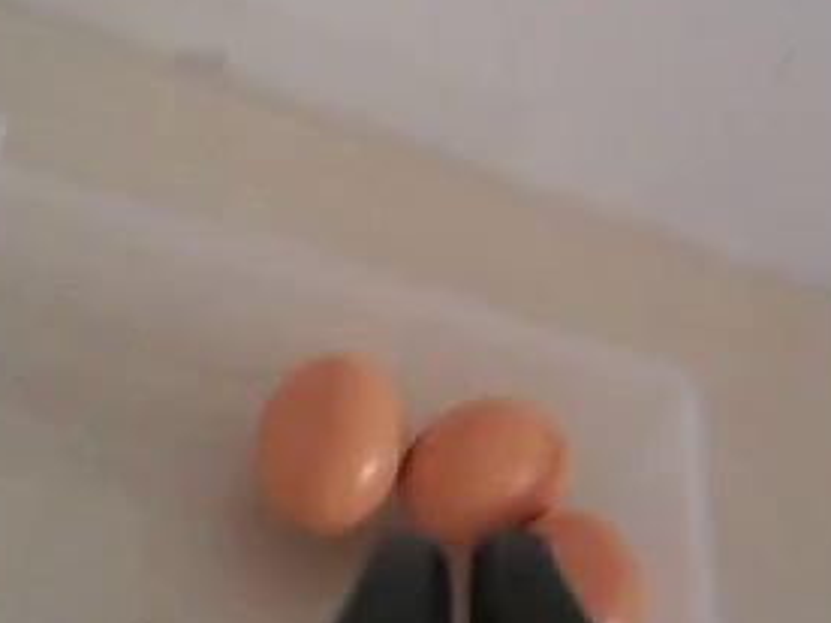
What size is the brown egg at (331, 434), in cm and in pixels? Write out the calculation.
Physical span ~ 5.6 cm
Edges: (331, 356), (331, 534)
Apparent span = 534 - 356 = 178 px
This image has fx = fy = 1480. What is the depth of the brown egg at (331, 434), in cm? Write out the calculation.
Depth = focal length * physical span / apparent span = 1480 * 5.6 / 178 = 46.6 cm
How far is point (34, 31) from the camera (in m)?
0.608
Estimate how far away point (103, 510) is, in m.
0.445
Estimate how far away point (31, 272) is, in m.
0.507
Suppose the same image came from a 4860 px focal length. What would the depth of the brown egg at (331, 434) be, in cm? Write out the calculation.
Depth = focal length * physical span / apparent span = 4860 * 5.6 / 178 = 152.9 cm
